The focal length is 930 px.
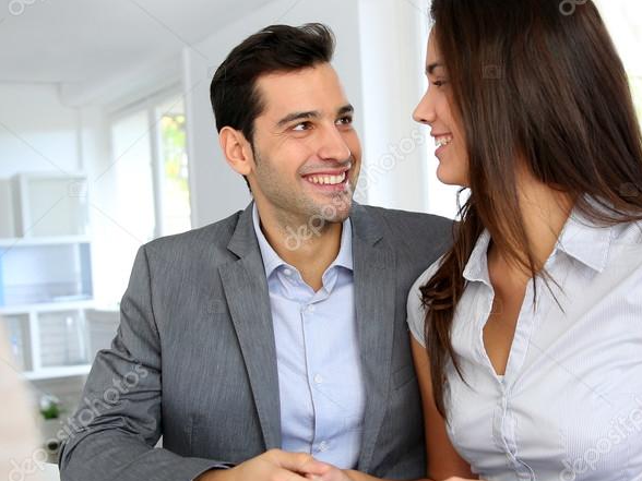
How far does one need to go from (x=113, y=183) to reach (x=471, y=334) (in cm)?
755

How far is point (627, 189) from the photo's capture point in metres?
1.77

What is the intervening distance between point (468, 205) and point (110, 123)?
7451 millimetres

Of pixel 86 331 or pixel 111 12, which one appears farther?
pixel 86 331

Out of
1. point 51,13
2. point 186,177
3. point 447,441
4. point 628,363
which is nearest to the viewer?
point 628,363

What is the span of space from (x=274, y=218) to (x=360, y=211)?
0.83ft

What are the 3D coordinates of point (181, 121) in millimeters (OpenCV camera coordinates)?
(-1199, -1024, 7971)

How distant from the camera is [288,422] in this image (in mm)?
2286

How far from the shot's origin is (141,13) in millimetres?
6256

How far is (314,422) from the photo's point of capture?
2.26 meters

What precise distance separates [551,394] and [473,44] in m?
0.69

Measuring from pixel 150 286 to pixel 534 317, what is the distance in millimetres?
989

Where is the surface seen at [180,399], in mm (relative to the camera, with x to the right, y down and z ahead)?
(-340, 386, 2240)

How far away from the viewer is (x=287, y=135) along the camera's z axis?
271 centimetres

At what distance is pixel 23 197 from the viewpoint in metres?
8.42

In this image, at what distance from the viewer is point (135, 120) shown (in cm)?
861

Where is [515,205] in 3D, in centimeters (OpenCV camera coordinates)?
(38, -7, 183)

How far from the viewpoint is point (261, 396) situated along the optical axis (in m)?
2.18

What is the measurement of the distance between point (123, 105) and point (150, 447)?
7025 millimetres

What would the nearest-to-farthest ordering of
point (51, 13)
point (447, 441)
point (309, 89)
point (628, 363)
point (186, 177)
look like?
1. point (628, 363)
2. point (447, 441)
3. point (309, 89)
4. point (51, 13)
5. point (186, 177)

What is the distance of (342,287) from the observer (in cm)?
238

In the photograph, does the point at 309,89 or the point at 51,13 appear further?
the point at 51,13

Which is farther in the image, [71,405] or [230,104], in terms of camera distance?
[71,405]
